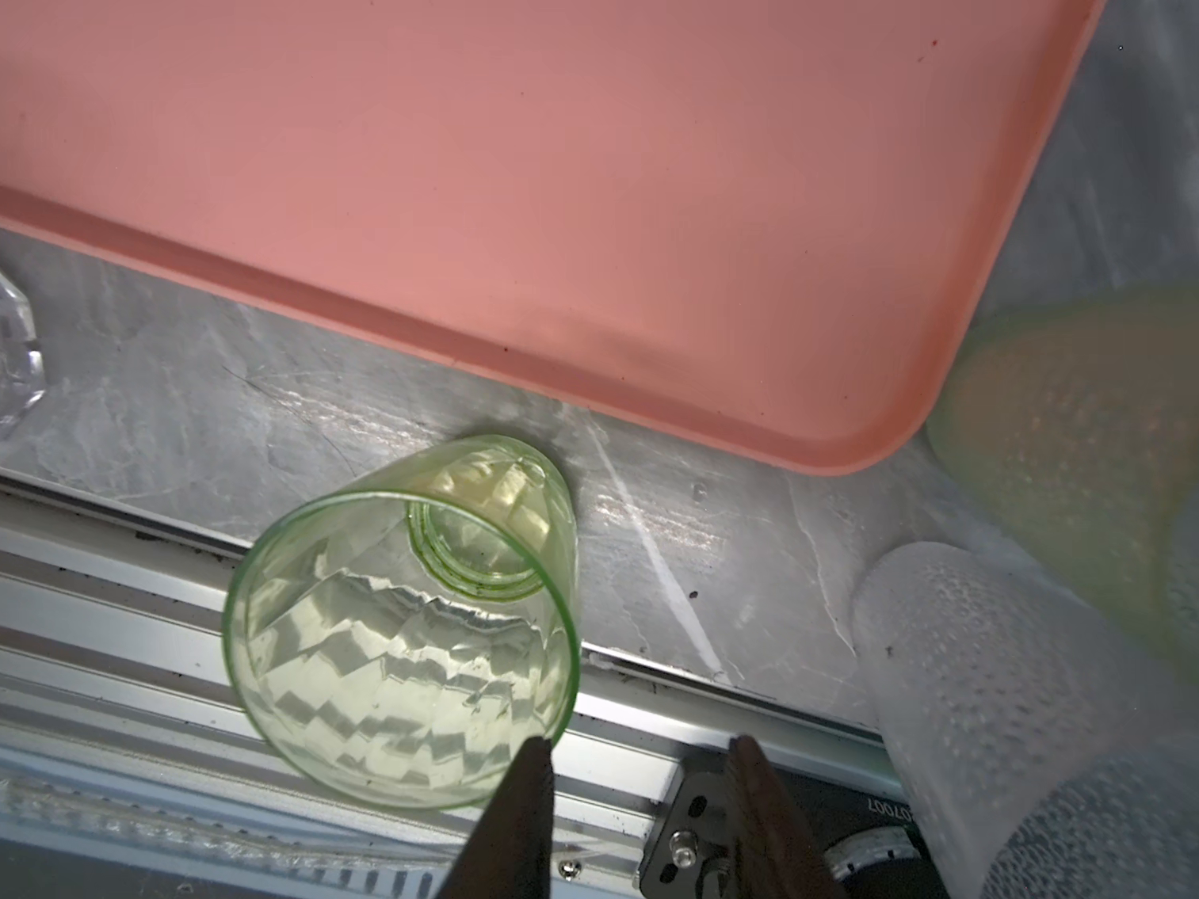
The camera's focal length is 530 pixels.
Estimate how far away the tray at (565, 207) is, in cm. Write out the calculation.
Physical span ≈ 27.1 cm
Opposite edges: (36, 237), (1004, 237)
Span in the image = 1004 − 36 = 968 px
Distance from the camera = focal length × physical span / span in the image = 530 × 27.1 / 968 = 14.8 cm
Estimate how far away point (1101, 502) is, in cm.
9.9
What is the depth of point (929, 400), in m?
0.166
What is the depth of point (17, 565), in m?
0.190
